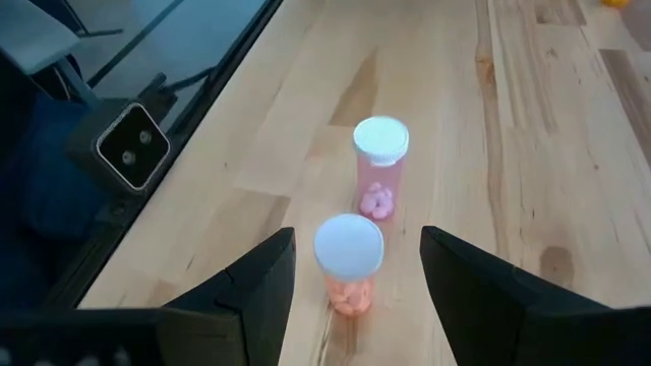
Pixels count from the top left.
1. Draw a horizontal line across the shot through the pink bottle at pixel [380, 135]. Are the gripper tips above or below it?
below
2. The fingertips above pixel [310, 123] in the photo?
no
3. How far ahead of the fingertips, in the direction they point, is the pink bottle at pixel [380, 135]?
~2.3 in
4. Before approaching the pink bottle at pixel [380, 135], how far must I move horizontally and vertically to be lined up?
right 0.5 in, up 0.9 in
